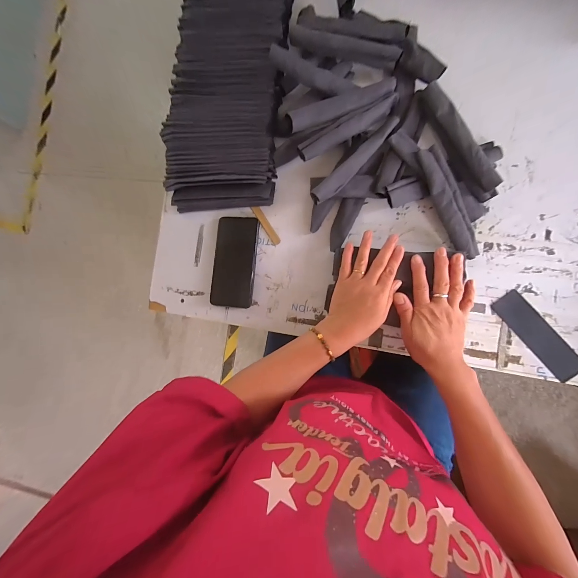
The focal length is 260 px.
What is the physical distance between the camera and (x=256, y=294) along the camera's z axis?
485 millimetres

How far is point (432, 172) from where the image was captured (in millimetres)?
405

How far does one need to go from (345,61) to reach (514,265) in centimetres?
44.0

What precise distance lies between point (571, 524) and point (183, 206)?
5.912 feet

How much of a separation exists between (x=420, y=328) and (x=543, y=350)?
0.208 meters

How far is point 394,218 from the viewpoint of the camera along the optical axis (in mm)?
449

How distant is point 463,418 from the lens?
34.4 centimetres

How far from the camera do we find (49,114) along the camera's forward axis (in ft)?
5.233

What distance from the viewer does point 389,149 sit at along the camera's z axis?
0.437 metres

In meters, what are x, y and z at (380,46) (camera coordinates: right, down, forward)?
(0.145, -0.382, 0.416)

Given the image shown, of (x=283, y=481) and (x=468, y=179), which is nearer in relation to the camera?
(x=283, y=481)

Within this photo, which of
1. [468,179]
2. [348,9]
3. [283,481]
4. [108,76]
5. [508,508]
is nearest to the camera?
[283,481]

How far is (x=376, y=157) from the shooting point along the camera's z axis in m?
0.442

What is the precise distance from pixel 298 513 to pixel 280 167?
476 millimetres

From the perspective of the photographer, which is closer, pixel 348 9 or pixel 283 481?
pixel 283 481

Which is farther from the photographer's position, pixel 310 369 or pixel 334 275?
pixel 334 275

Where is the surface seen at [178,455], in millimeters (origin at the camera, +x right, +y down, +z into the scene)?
(-99, 150, 237)

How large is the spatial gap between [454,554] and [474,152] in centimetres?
47.0

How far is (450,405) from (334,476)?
0.741ft

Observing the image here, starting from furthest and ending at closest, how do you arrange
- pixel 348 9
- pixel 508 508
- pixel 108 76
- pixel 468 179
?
1. pixel 108 76
2. pixel 348 9
3. pixel 468 179
4. pixel 508 508

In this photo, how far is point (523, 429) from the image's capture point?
1.076 meters

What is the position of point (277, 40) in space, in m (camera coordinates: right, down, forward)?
(-0.020, -0.422, 0.449)

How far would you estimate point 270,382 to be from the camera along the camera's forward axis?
0.368 metres
